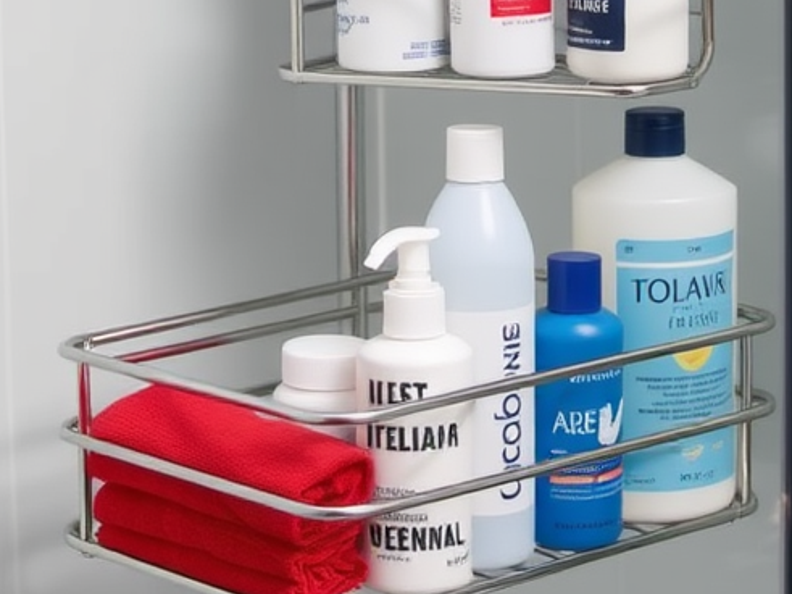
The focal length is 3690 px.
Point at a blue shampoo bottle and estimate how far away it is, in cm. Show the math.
Location: (576, 409)
Edge pixels: (575, 250), (579, 549)
Apparent span = √((579 - 575)² + (549 - 250)²) = 299 px
Real span ≈ 15.0 cm
Distance = focal length × real span / apparent span = 3690 × 15.0 / 299 = 185.1 cm
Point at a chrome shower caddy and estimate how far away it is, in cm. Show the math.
Location: (360, 313)
Edge pixels: (78, 409), (749, 462)
Apparent span = √((749 - 78)² + (462 - 409)²) = 673 px
Real span ≈ 38.2 cm
Distance = focal length × real span / apparent span = 3690 × 38.2 / 673 = 209.4 cm
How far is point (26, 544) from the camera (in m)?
2.054
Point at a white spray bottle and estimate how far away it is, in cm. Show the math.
Location: (423, 433)
Edge pixels: (408, 226), (423, 591)
Apparent span = √((423 - 408)² + (591 - 226)²) = 365 px
Real span ≈ 17.9 cm
Distance = focal length × real span / apparent span = 3690 × 17.9 / 365 = 181.0 cm
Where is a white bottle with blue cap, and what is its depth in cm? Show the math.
Location: (670, 301)
Edge pixels: (650, 108), (684, 517)
Apparent span = √((684 - 650)² + (517 - 108)²) = 410 px
Real span ≈ 20.9 cm
Distance = focal length × real span / apparent span = 3690 × 20.9 / 410 = 188.1 cm
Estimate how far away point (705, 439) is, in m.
1.902
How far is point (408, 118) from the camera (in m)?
2.225
